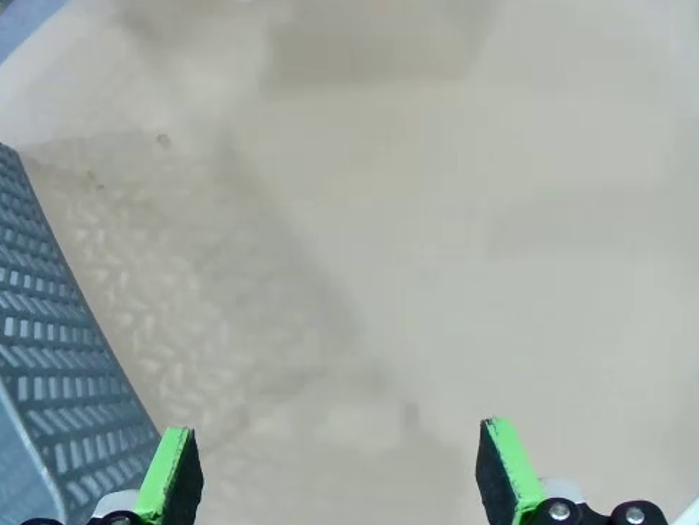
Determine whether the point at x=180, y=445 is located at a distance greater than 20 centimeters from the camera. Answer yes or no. no
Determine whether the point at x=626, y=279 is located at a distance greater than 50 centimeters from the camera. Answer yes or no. no
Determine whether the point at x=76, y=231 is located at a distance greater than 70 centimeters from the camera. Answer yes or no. no
